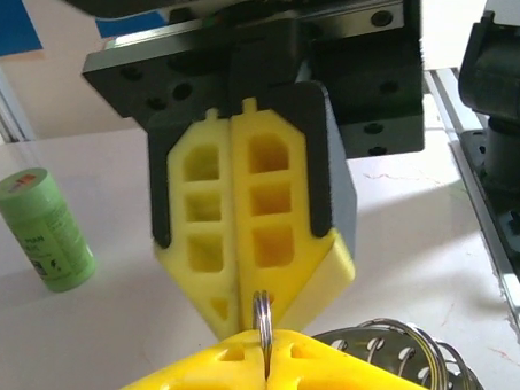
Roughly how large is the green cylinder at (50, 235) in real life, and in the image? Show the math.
Real size ≈ 11.3 cm
Endpoints: (13, 174), (79, 283)
Size in the image = √((79 − 13)² + (283 − 174)²) = 127 px
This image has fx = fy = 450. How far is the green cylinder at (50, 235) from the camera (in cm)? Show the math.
Depth = focal length × real size / size in the image = 450 × 11.3 / 127 = 40.0 cm
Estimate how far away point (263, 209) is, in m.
0.117
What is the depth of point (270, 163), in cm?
12.0
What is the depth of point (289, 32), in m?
0.119
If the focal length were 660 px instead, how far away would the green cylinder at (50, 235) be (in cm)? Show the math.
Depth = focal length × real size / size in the image = 660 × 11.3 / 127 = 58.7 cm
